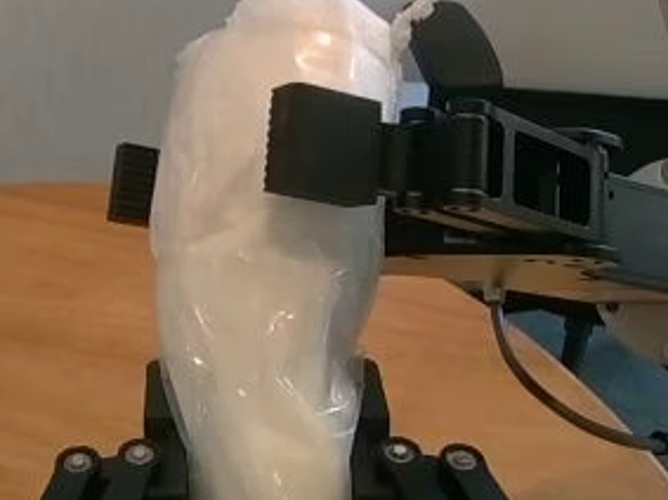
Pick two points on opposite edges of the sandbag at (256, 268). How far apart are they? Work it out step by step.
Actual span ~ 3.9 cm
Edges: (153, 257), (376, 282)
Span in the image = sqrt((376 - 153)**2 + (282 - 257)**2) = 224 px
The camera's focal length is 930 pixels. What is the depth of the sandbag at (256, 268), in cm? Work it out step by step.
Distance from the camera = focal length * actual span / span in the image = 930 * 3.9 / 224 = 16.2 cm
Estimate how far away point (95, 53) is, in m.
0.822
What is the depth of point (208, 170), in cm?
15.7
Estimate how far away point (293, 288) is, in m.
0.152
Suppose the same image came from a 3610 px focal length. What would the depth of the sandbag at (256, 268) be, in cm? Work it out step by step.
Distance from the camera = focal length * actual span / span in the image = 3610 * 3.9 / 224 = 62.9 cm
